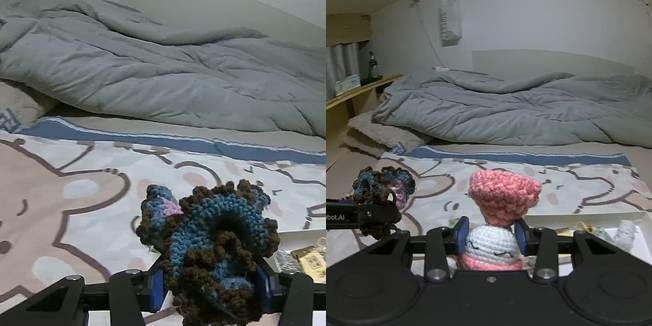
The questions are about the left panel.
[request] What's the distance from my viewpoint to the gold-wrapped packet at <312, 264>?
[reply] Its depth is about 364mm.
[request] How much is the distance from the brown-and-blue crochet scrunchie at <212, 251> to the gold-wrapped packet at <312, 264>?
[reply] Approximately 347mm.
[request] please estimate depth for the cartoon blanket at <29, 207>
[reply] Roughly 423mm.
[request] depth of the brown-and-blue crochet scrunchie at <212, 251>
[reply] Estimated at 118mm.
